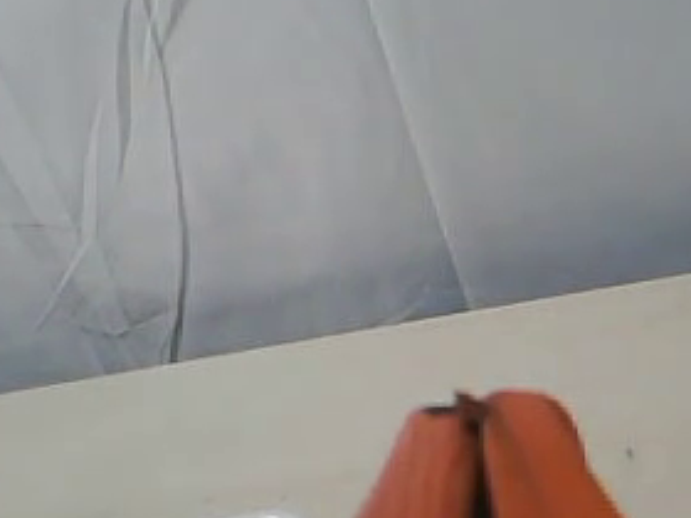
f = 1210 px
**Need depth of the spot at (x=689, y=72) from the camera. (Unit: cm) Return JSON.**
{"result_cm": 71}

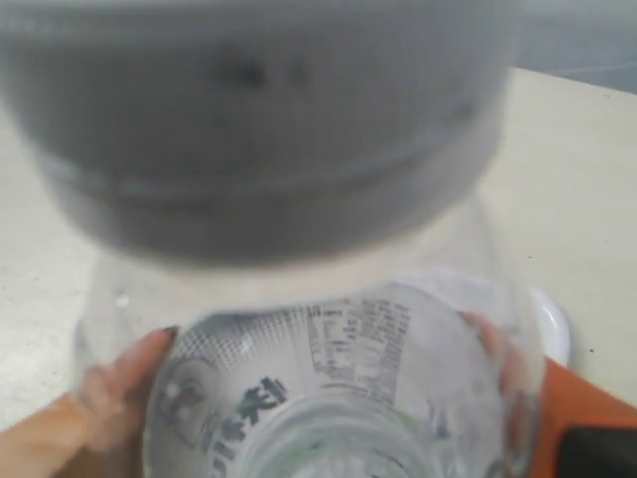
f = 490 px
**Need depth of the spot at (x=621, y=87) from the camera. (Unit: cm) Return JSON.**
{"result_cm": 44}

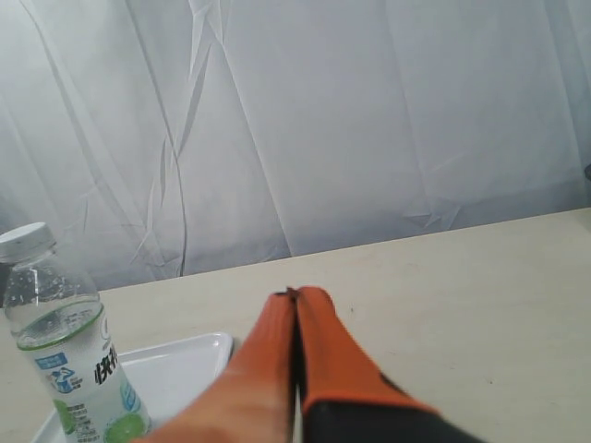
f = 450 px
**Need depth of the spot at (x=452, y=234) from the camera. (Unit: cm) Return JSON.**
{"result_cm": 68}

